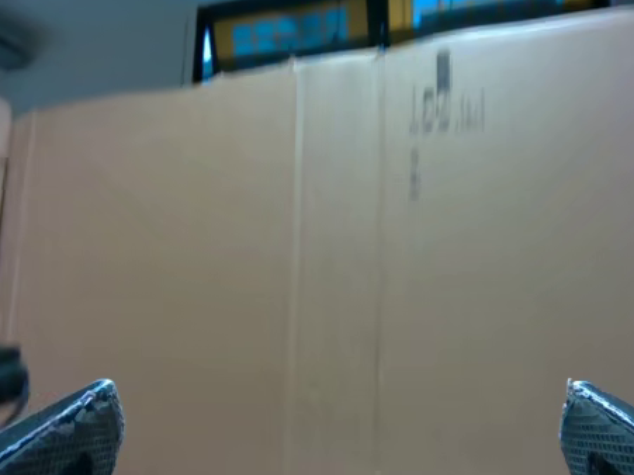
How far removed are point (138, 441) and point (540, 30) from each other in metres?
0.936

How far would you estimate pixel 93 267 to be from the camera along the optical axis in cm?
90.8

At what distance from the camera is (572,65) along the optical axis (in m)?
0.619

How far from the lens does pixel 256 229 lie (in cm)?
77.6

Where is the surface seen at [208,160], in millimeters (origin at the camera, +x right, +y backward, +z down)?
(-193, -830, -138)

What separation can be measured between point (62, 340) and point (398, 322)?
67.8 cm

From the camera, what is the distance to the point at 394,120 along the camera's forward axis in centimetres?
70.8

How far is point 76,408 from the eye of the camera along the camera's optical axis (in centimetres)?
8.2

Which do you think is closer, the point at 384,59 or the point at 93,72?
the point at 384,59

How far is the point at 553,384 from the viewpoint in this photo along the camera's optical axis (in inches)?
22.84

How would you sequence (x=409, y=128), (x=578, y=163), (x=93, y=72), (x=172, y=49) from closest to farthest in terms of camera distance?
1. (x=578, y=163)
2. (x=409, y=128)
3. (x=172, y=49)
4. (x=93, y=72)

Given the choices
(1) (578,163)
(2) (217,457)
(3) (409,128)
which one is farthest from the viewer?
(2) (217,457)

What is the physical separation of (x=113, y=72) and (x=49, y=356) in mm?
2178

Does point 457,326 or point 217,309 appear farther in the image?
point 217,309

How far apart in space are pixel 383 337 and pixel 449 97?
0.374 metres

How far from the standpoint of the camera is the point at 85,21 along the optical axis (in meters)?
2.757

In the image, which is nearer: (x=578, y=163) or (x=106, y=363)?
(x=578, y=163)

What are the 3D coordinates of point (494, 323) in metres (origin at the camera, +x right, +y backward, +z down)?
(0.245, -0.617, 0.119)

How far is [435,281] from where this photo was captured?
654mm

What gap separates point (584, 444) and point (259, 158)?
74.3 cm

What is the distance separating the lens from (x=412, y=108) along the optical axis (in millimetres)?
699

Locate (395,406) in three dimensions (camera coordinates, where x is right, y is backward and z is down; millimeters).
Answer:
(114, -652, 244)

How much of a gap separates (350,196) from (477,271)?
224mm
